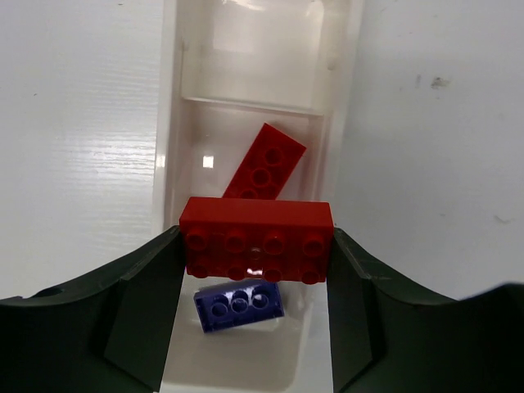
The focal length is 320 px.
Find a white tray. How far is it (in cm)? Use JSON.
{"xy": [248, 63], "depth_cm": 21.8}
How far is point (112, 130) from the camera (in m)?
0.227
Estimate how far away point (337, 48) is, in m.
0.175
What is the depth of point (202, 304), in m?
0.242
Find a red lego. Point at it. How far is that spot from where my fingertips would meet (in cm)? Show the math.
Where the fingertips would meet: at (248, 235), depth: about 14.9 cm
Red lego: at (275, 241), depth: about 13.0 cm
Ahead = object depth - fingertip depth = 13.0 - 14.9 = -1.9 cm
Right of the fingertips: about 1.1 cm
Down from the fingertips: about 0.0 cm
Total distance = sqrt(ahead^2 + right^2 + down^2) = sqrt((-1.9)^2 + 1.1^2 + 0.0^2) = 2.2 cm
